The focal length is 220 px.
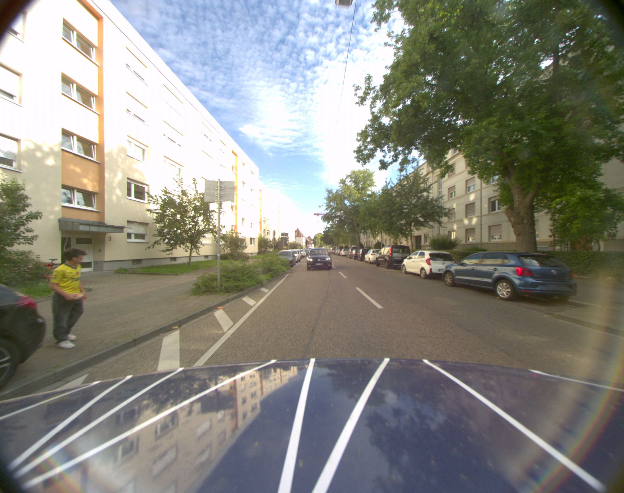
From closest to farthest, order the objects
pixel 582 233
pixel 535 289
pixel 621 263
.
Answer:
pixel 535 289 < pixel 621 263 < pixel 582 233

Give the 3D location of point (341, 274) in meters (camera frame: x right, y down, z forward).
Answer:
(1.75, 1.58, 13.65)

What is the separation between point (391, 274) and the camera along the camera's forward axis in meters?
13.2

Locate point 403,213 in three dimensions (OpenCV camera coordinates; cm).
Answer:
(895, -354, 2173)

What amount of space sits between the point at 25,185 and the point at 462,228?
1421 inches

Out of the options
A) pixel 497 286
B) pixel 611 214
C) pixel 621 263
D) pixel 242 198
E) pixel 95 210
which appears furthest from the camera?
pixel 242 198

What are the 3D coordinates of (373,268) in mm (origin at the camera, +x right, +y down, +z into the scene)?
(4717, 1504, 17195)

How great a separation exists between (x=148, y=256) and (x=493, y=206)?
106 feet

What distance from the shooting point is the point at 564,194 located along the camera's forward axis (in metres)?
9.18

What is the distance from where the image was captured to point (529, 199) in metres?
10.3

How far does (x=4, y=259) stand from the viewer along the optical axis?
7107 millimetres

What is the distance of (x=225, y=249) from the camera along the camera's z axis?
25351 mm

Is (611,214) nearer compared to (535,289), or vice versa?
(535,289)

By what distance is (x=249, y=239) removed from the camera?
3502 cm

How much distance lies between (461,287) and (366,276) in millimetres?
4369

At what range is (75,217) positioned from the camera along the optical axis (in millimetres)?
11359

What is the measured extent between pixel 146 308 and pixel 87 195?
38.3ft

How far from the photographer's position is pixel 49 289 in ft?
10.5

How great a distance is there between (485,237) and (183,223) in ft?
94.8

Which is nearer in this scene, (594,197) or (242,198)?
(594,197)

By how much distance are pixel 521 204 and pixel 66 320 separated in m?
16.1

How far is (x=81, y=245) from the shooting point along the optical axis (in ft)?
41.4

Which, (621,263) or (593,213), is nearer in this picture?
(621,263)
